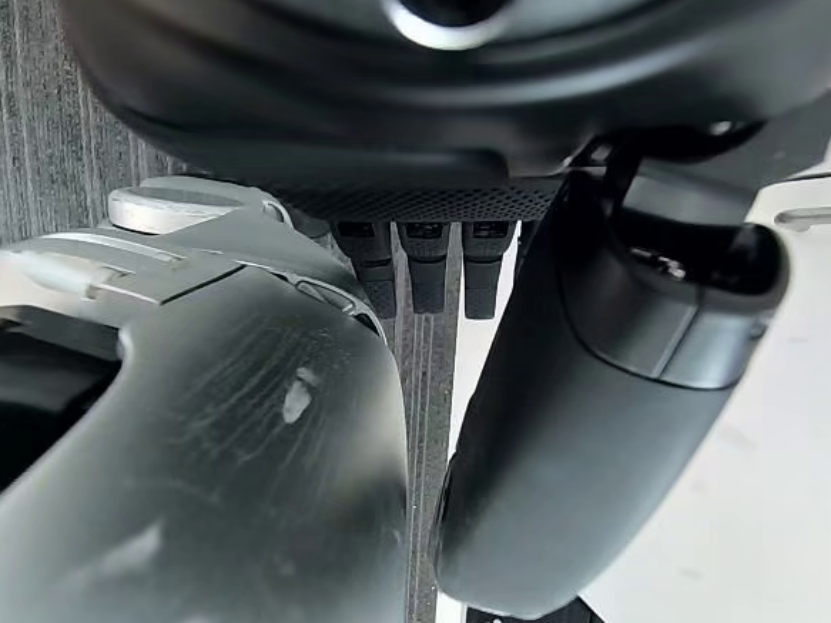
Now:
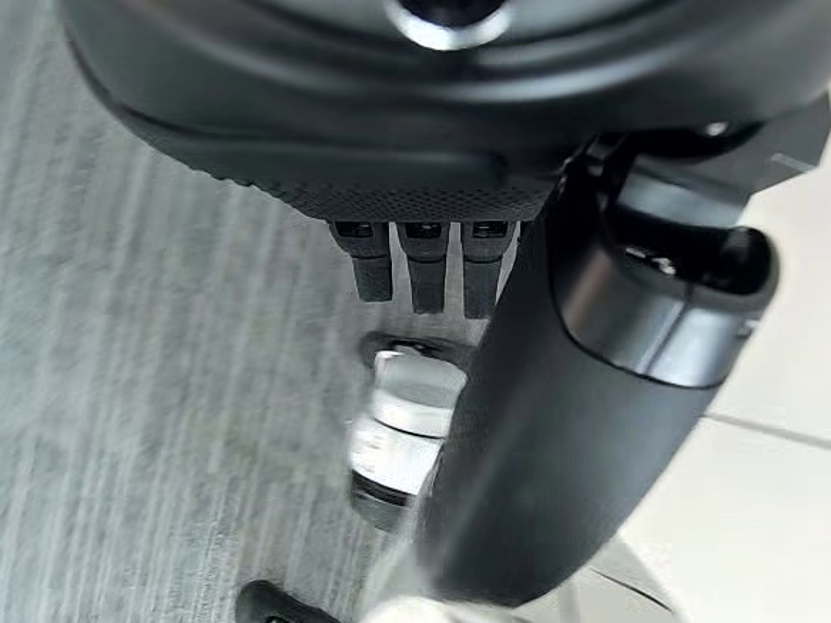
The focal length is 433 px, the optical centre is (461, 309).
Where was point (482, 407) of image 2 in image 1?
on the gripper
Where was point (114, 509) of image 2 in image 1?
out of view
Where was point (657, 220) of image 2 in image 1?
on the gripper
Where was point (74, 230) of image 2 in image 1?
out of view
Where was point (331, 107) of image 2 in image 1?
on the gripper
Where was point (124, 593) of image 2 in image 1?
out of view
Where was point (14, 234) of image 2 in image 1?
out of view
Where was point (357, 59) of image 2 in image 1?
on the gripper
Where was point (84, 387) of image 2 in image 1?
out of view
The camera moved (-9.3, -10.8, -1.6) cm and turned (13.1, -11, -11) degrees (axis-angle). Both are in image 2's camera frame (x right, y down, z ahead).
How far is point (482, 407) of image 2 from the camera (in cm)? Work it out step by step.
Same point in image 1: it moves with the camera, so can't triangulate
Depth by eye ~ 7.6 cm
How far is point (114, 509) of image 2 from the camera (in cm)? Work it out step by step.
Same point in image 1: out of view, so can't triangulate
Depth by eye ~ 55.9 cm
